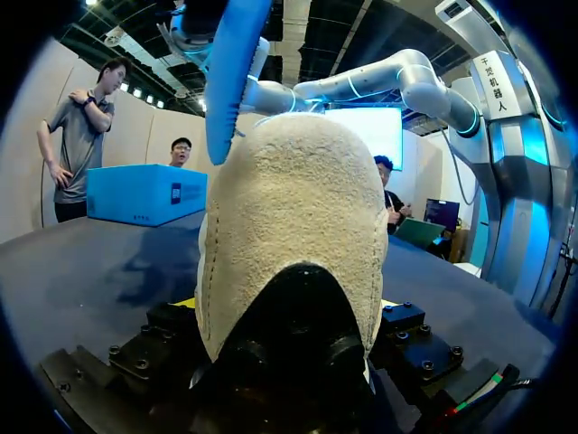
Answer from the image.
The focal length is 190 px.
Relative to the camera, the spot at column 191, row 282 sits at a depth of 17.7 centimetres.
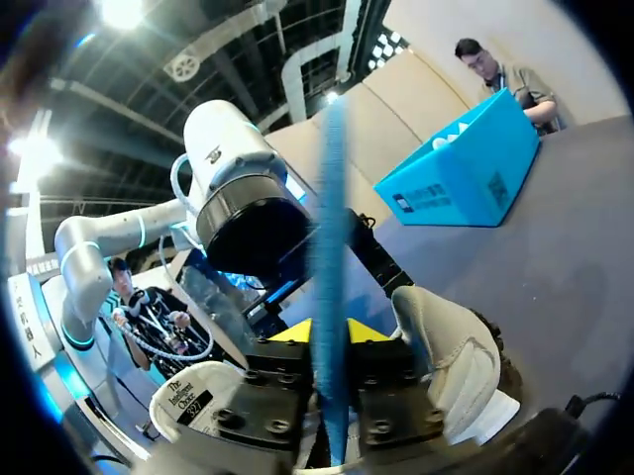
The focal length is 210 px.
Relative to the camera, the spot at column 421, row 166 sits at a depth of 30.6 centimetres.
